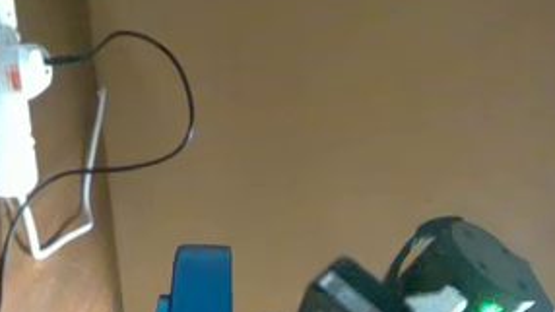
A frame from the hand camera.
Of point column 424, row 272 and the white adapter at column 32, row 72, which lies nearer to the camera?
point column 424, row 272
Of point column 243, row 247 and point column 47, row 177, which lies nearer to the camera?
point column 47, row 177
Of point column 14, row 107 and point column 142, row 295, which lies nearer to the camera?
point column 14, row 107
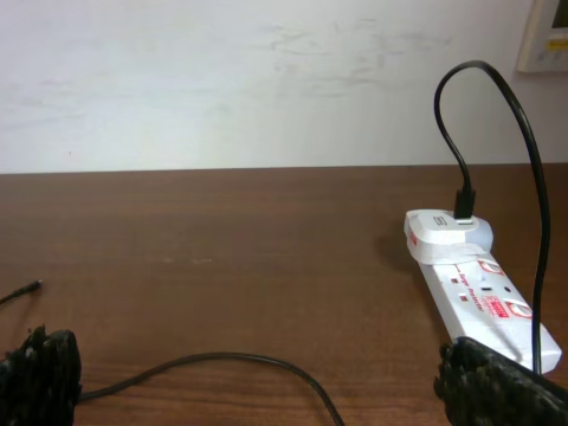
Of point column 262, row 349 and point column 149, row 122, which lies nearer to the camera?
point column 262, row 349
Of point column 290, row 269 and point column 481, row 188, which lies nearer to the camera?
point column 290, row 269
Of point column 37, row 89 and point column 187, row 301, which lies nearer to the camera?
point column 187, row 301
